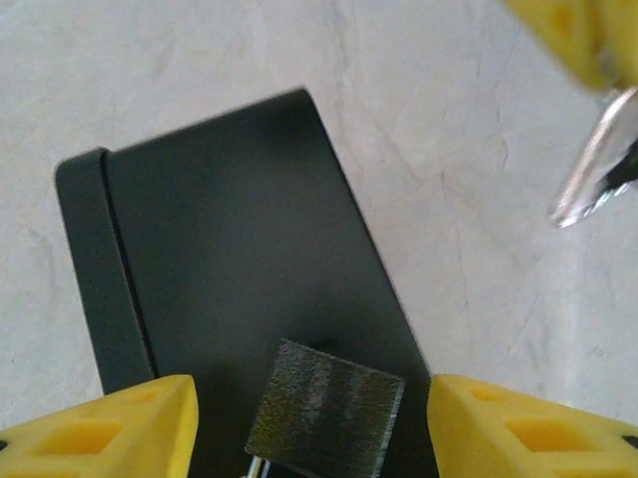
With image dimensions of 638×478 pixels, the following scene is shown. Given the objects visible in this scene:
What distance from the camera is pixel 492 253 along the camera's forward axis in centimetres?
29.2

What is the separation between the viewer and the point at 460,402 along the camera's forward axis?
0.250 ft

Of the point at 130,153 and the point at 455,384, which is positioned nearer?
the point at 455,384

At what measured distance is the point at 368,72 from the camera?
330mm

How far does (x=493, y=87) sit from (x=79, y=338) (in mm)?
364

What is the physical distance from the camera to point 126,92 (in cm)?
33.4

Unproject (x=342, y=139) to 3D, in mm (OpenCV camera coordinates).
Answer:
(18, -77, 316)

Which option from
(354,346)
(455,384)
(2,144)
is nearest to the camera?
(455,384)

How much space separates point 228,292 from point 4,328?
27.6 centimetres

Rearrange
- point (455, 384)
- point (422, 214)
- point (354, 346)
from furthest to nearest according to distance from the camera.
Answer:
point (422, 214), point (354, 346), point (455, 384)

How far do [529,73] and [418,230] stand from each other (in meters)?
0.16

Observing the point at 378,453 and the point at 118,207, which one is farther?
the point at 118,207

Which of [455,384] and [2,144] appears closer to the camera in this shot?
[455,384]

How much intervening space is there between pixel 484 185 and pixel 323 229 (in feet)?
0.73

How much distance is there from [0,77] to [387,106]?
1.080 feet

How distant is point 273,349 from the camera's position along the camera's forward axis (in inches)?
4.36

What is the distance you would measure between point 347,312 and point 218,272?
0.04m

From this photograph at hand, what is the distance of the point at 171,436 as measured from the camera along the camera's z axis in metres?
0.08

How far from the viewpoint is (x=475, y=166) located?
12.11 inches

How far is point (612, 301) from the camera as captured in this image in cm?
28.1

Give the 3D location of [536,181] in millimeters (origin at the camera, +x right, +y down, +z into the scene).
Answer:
(160, -42, 303)

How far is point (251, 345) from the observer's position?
0.11m

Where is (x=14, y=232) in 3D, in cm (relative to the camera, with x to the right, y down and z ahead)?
(-23.6, -0.5, 30.9)
